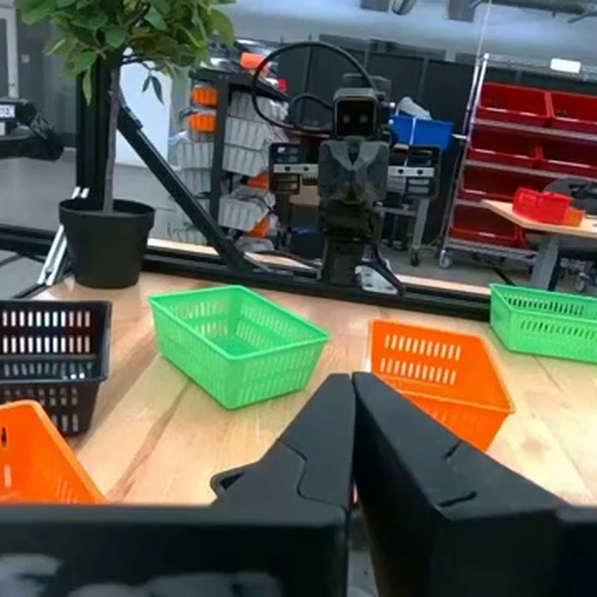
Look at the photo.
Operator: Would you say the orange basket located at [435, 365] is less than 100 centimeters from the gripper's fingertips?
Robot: yes
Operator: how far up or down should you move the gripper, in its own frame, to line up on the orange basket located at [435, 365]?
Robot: down 18.8 centimeters
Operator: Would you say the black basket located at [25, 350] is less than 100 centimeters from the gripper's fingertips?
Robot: yes
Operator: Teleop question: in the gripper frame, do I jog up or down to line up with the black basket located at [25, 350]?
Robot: down
